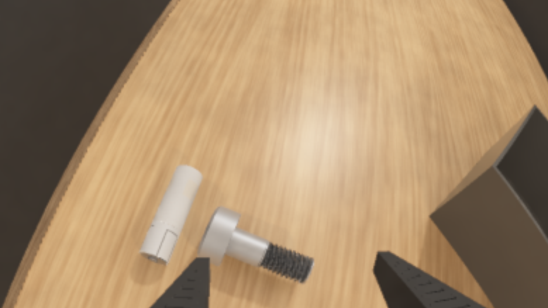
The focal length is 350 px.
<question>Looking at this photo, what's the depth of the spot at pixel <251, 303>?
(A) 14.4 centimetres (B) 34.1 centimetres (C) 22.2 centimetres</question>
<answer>C</answer>
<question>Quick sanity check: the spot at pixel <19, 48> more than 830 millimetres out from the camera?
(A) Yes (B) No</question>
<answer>B</answer>
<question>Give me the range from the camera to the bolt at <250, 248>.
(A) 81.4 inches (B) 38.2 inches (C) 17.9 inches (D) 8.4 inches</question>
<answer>D</answer>
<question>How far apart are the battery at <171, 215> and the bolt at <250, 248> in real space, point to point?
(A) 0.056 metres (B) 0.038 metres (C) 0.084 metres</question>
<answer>A</answer>
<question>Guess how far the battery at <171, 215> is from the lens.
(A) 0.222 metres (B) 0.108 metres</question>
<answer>A</answer>
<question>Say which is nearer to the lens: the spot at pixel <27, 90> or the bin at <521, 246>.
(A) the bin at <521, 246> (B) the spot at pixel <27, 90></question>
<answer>A</answer>
